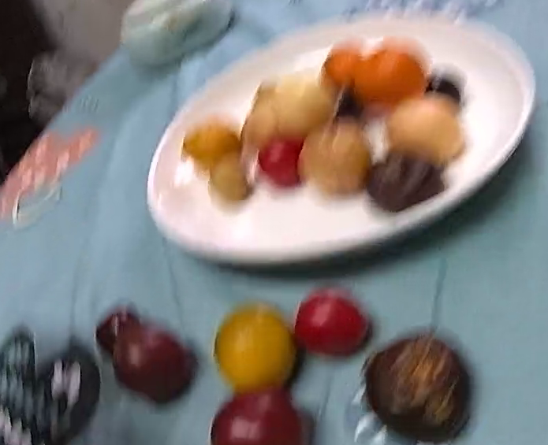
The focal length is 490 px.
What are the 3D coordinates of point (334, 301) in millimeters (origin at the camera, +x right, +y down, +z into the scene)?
(26, 34, 209)

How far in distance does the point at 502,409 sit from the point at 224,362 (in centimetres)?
12.0

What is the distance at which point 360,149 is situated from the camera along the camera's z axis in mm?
258

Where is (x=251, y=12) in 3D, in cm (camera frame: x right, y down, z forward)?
(-3.9, -26.8, 57.8)

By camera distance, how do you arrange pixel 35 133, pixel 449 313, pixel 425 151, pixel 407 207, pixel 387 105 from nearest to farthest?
pixel 449 313
pixel 407 207
pixel 425 151
pixel 387 105
pixel 35 133

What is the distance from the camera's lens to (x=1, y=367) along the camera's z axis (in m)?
0.32

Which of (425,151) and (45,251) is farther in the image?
(45,251)

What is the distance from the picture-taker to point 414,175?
235 millimetres

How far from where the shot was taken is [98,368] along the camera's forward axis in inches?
10.64

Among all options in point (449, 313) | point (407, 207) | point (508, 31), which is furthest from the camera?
point (508, 31)

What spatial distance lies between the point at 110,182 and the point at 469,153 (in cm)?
29.3

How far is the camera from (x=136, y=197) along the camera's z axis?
37.6 centimetres

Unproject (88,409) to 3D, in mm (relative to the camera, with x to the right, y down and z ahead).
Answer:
(-112, 100, 252)

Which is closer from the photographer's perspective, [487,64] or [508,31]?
[487,64]

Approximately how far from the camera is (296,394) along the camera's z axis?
0.689 feet

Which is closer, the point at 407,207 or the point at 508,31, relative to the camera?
the point at 407,207

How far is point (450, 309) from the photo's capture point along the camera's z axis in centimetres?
20.7

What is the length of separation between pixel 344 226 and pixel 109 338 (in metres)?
0.14

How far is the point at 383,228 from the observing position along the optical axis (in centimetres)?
21.2

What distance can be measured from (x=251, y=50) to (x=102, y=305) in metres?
0.31

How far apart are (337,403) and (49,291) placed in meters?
0.25

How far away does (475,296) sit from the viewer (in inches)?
8.10

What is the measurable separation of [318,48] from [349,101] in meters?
0.12
